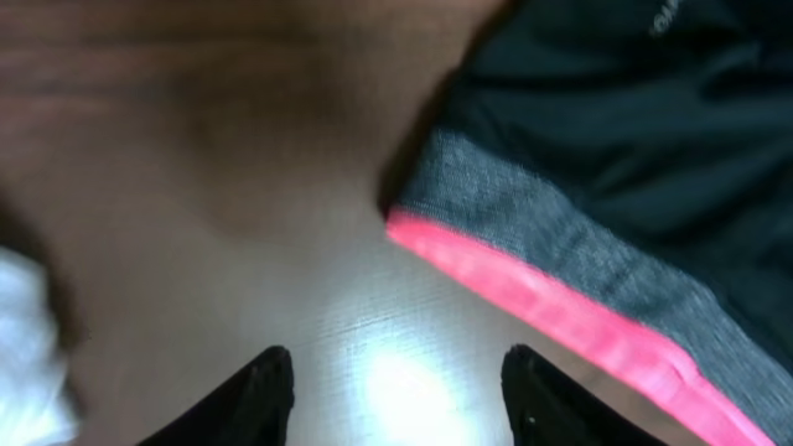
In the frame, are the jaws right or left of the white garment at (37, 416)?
Right

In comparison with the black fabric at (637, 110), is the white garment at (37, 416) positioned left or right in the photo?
Left

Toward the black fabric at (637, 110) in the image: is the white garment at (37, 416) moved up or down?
Up

